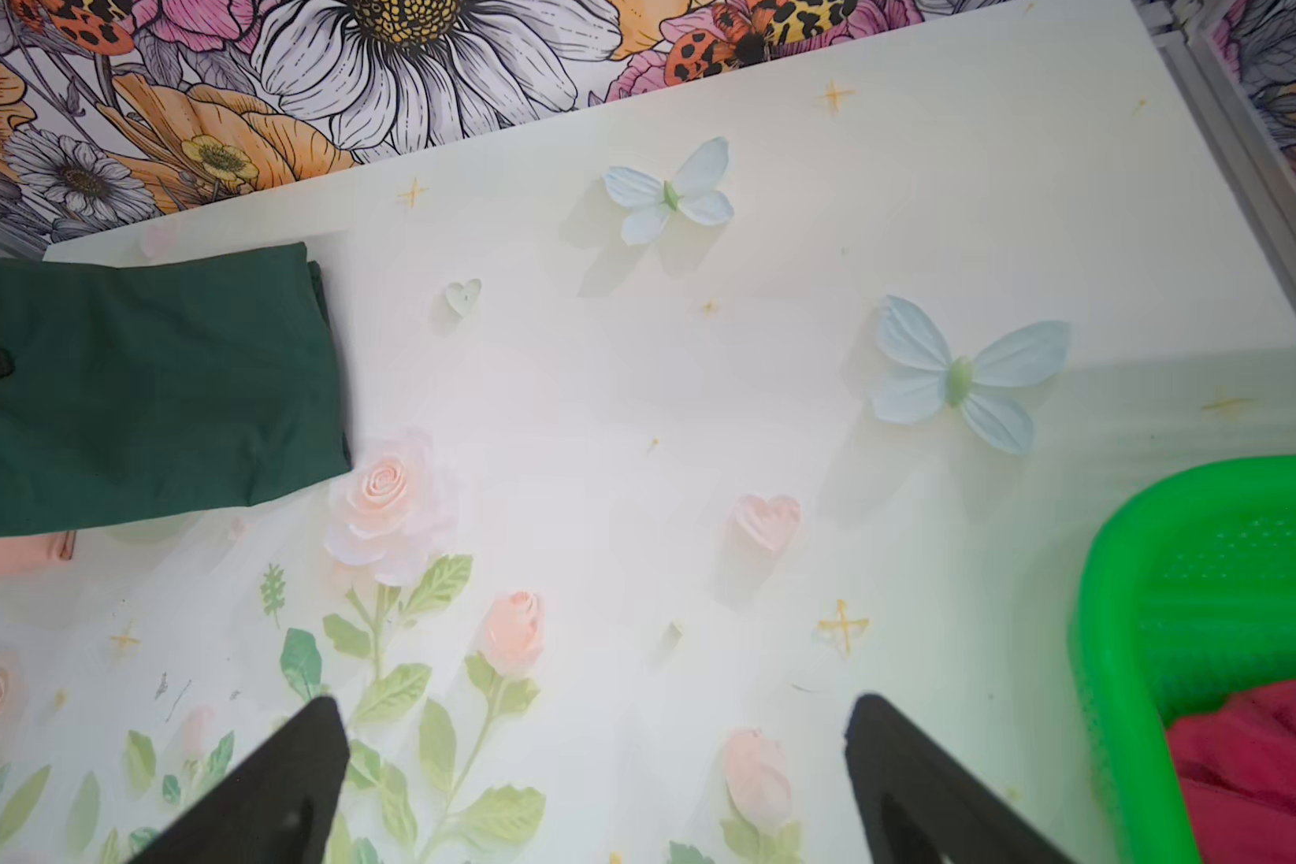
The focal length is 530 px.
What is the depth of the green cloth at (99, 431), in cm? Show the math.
True span ≈ 21.9 cm
Edges: (96, 265), (102, 526)
Apparent span = √((102 - 96)² + (526 - 265)²) = 261 px
Distance = focal length × true span / apparent span = 530 × 21.9 / 261 = 44.5 cm
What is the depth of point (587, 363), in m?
0.395
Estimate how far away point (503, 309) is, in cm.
43.2
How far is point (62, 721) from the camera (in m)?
0.405
